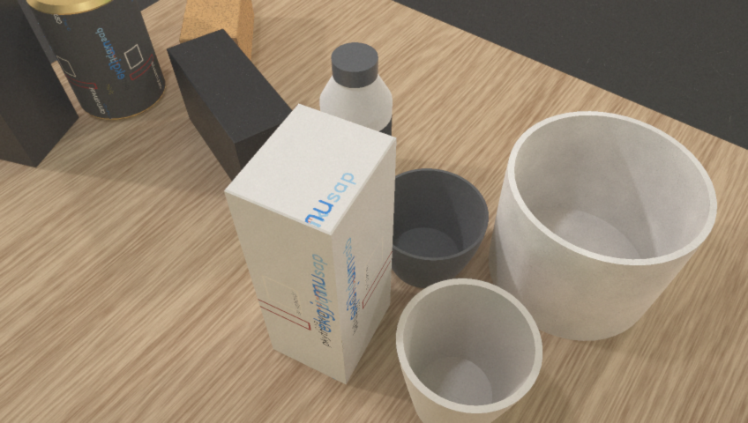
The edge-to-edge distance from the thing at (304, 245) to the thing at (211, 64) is 77 mm.
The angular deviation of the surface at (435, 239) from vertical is 90 degrees.
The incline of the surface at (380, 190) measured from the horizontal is 90 degrees.
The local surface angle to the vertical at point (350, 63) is 90 degrees.
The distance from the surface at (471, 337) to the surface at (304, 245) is 140 mm.
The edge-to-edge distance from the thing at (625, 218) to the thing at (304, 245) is 70 mm.
